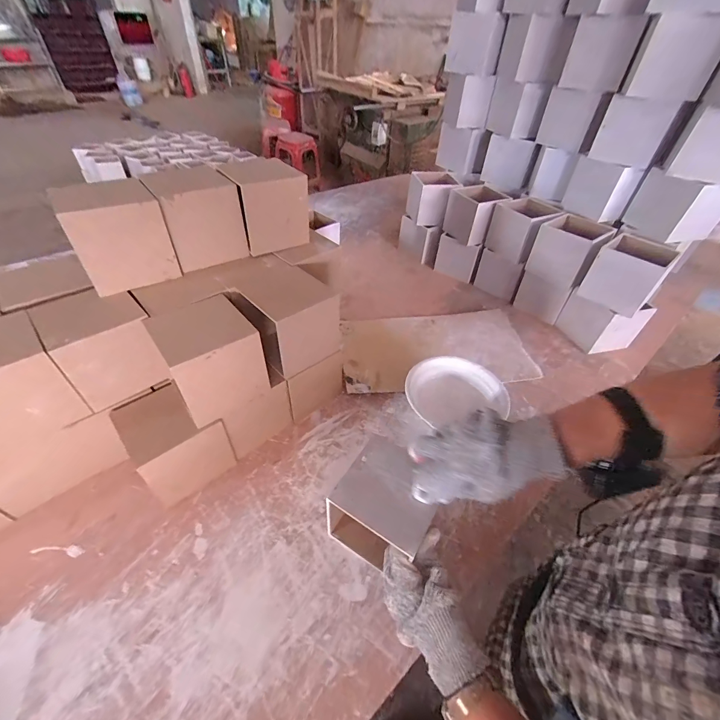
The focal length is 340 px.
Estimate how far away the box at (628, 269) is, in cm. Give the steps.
Endpoints: (649, 240), (609, 310)
Physical size ≈ 16.2 cm
Size in the image = √((649 - 609)² + (310 - 240)²) = 81 px
Depth = focal length · physical size / size in the image = 340 · 16.2 / 81 = 68.0 cm
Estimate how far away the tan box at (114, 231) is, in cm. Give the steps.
Endpoints: (95, 182), (132, 290)
Physical size ≈ 15.9 cm
Size in the image = √((132 - 95)² + (290 - 182)²) = 114 px
Depth = focal length · physical size / size in the image = 340 · 15.9 / 114 = 47.4 cm
